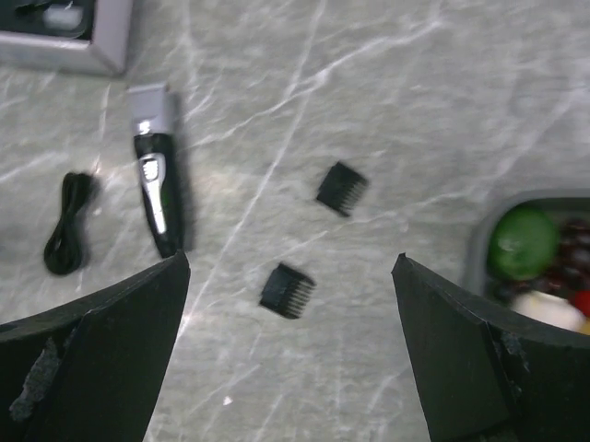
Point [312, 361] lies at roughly 15.2 inches from the camera.
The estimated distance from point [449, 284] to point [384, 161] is 11.7 inches.
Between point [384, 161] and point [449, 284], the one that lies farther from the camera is point [384, 161].
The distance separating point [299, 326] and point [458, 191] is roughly 8.9 inches.
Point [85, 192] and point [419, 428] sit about 17.0 inches from each other.
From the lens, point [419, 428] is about 15.1 inches away.
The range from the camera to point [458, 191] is 15.4 inches.
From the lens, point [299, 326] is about 15.2 inches away.
